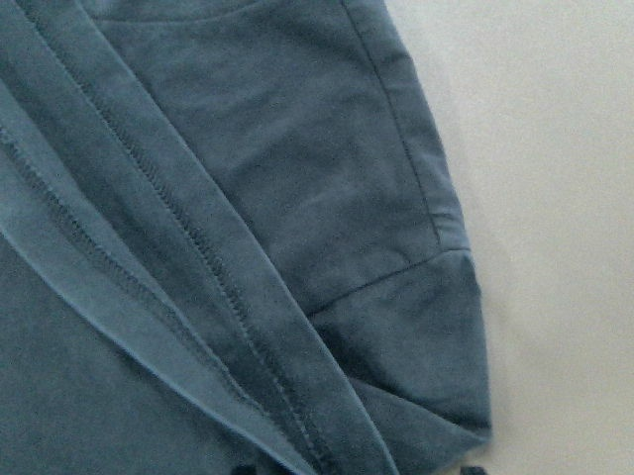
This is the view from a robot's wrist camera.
pixel (506,200) observed depth ... 0.17 m
the sleeve at (417,346) camera depth ... 0.16 m
pixel (146,427) depth ... 0.16 m
pixel (150,430) or pixel (294,19) in front ... Pixel (150,430)
pixel (196,113) camera range ... 0.18 m
depth of pixel (469,349) ... 0.16 m
depth to pixel (372,71) ... 0.18 m
straight-line distance pixel (196,113) to the sleeve at (417,346) ... 0.12 m
